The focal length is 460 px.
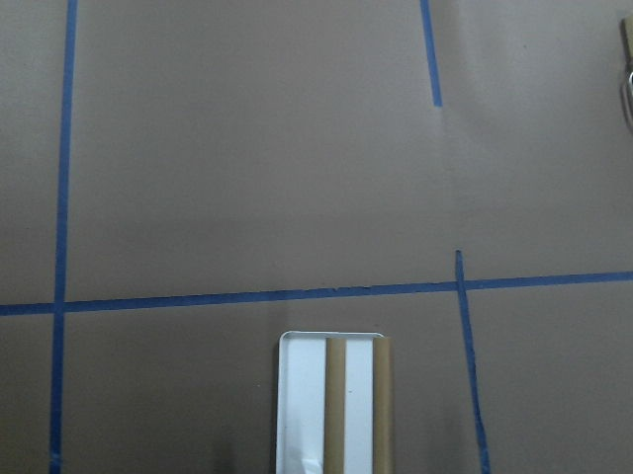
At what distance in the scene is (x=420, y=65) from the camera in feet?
1.714

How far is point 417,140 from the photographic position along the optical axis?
505 mm

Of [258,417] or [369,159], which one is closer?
[258,417]

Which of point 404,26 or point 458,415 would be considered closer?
point 458,415

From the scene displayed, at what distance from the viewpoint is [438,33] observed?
53.3 centimetres

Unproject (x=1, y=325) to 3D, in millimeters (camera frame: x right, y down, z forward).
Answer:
(-297, 81, 431)

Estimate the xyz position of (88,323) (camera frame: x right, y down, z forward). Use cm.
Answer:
(-21.8, 8.0, 43.9)

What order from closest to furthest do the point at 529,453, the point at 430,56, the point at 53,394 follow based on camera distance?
the point at 53,394 < the point at 529,453 < the point at 430,56

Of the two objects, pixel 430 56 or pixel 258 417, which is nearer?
pixel 258 417

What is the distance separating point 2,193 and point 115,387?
0.223 meters

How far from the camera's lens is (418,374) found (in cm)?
45.7

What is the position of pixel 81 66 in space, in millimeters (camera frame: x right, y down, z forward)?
(-250, -184, 487)

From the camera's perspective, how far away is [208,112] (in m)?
0.490

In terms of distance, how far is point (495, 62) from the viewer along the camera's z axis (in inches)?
20.94

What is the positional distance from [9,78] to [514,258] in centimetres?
56.4

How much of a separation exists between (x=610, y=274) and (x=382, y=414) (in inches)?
11.45

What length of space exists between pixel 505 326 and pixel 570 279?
90mm

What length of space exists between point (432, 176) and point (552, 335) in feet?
0.679

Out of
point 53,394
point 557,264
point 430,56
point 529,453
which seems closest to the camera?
point 53,394

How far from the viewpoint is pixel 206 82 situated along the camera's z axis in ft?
1.627

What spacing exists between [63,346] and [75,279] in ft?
0.206

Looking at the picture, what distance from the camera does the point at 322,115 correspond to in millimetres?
501

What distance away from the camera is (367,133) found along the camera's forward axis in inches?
19.73
